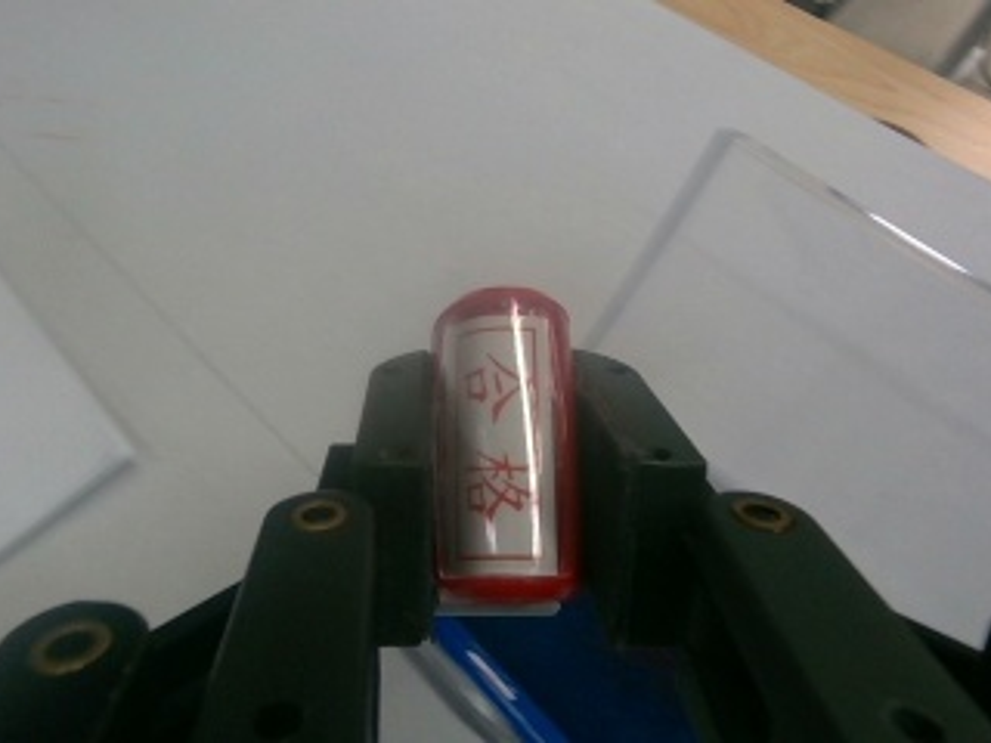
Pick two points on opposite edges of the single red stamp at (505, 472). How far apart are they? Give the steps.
True size ~ 4.4 cm
Edges: (502, 289), (508, 607)
Size in the image = sqrt((508 - 502)**2 + (607 - 289)**2) = 318 px
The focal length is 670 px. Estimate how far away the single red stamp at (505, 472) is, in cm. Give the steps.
Distance = focal length * true size / size in the image = 670 * 4.4 / 318 = 9.3 cm
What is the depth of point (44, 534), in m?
0.187
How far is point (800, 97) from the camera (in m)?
0.315
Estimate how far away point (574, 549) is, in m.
0.089
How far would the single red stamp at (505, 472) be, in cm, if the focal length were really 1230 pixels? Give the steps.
Distance = focal length * true size / size in the image = 1230 * 4.4 / 318 = 17.0 cm
